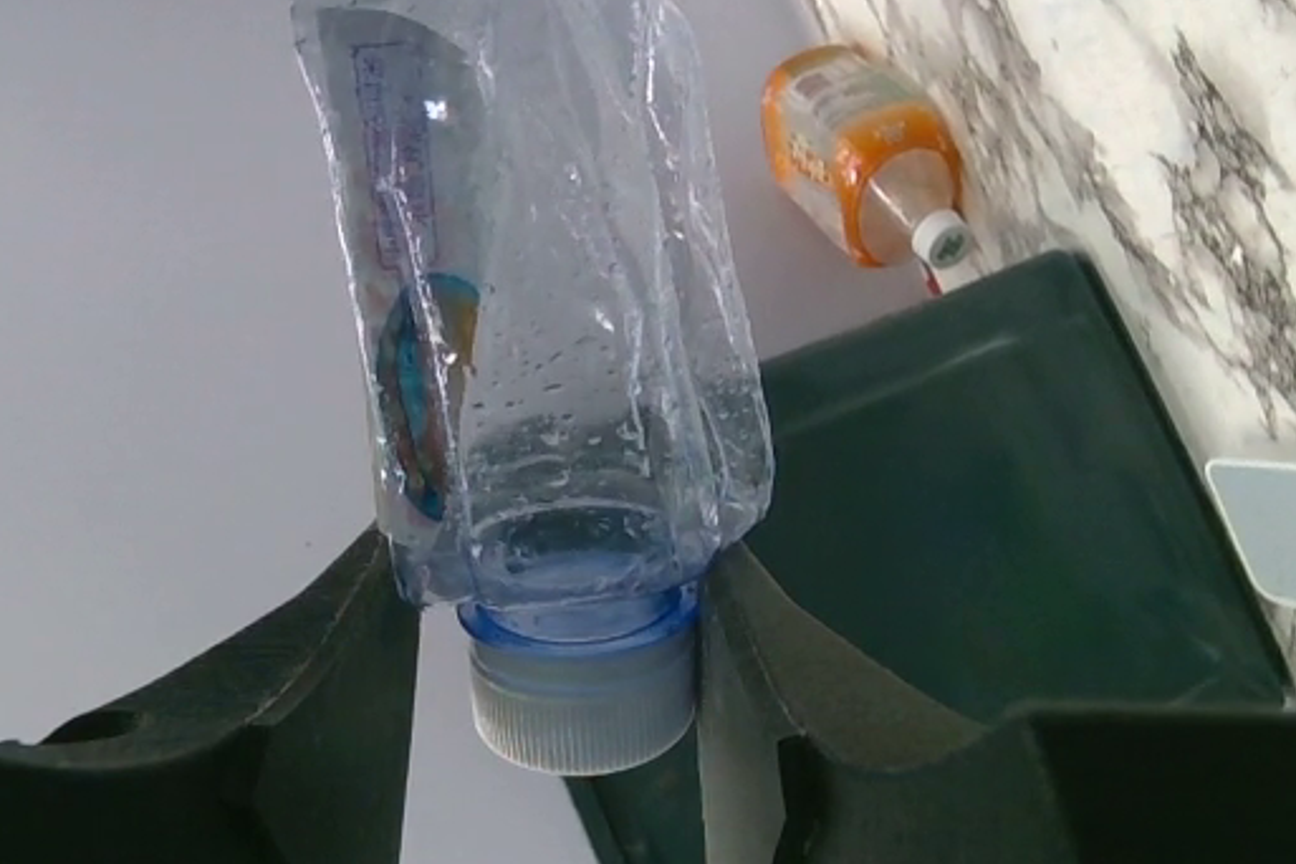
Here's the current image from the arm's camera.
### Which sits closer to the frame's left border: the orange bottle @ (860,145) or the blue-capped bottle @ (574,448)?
The blue-capped bottle.

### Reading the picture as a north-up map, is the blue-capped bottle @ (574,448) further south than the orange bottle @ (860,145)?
Yes.

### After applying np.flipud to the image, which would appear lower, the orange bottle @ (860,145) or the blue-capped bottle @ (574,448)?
The orange bottle.

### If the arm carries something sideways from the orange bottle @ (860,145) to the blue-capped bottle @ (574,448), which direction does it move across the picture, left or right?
Left.

